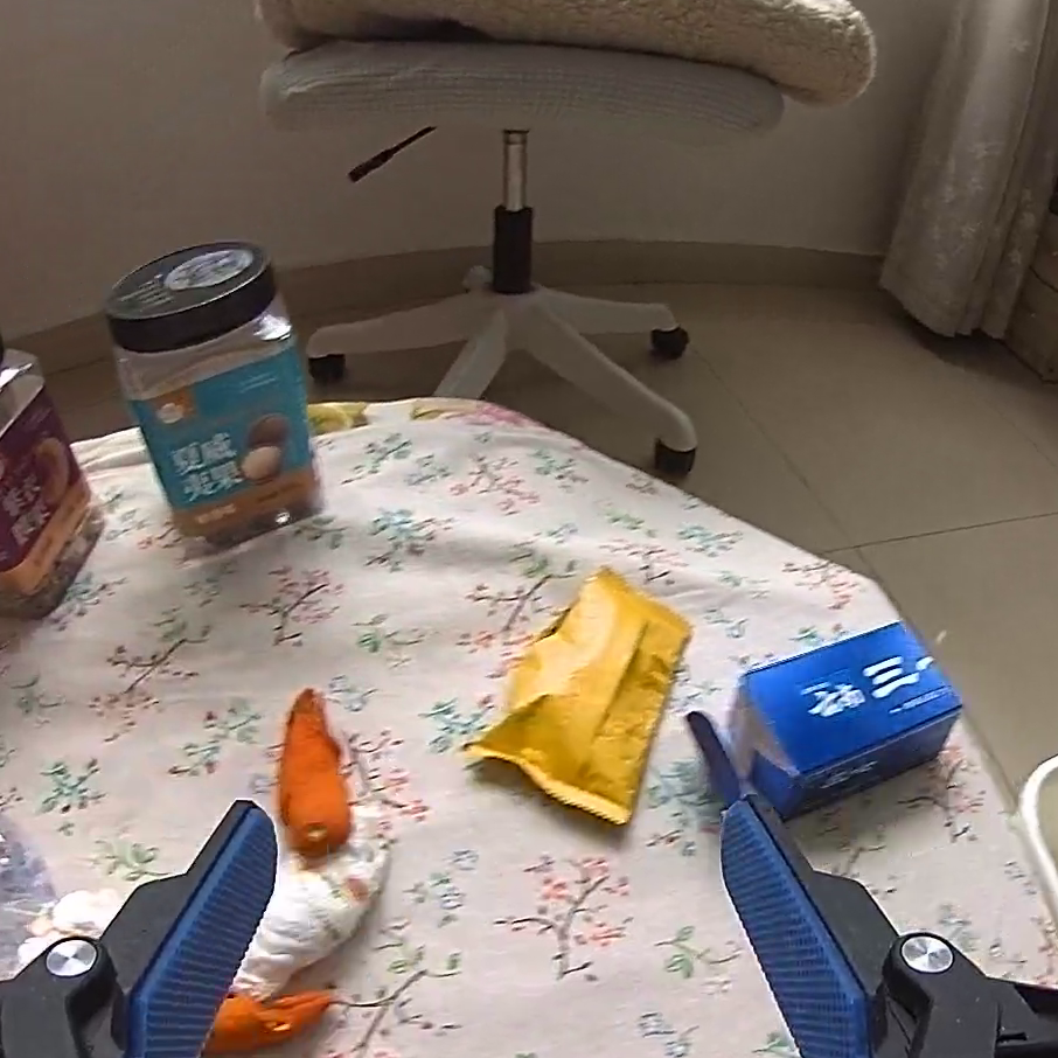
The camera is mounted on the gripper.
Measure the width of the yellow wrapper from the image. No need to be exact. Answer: 7 centimeters.
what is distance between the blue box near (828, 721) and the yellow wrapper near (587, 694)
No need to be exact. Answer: 11 centimeters.
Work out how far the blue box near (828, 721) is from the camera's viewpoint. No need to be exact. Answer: 29 centimeters.
